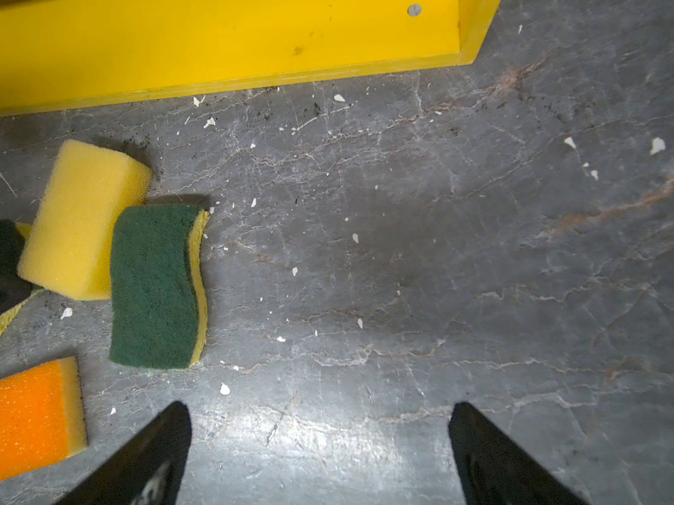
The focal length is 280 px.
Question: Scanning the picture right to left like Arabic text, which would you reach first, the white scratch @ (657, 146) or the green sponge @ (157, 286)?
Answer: The white scratch

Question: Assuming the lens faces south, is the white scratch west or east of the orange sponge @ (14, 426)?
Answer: West

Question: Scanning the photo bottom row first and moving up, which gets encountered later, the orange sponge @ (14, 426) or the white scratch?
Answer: The white scratch

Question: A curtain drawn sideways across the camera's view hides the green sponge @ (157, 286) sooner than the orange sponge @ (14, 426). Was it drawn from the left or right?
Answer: Right

